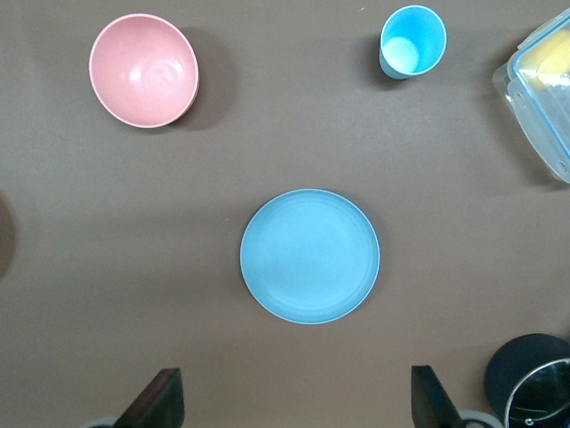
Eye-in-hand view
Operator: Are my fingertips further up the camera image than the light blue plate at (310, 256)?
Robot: no
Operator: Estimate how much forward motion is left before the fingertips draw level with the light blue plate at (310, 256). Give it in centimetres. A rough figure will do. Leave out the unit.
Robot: 42
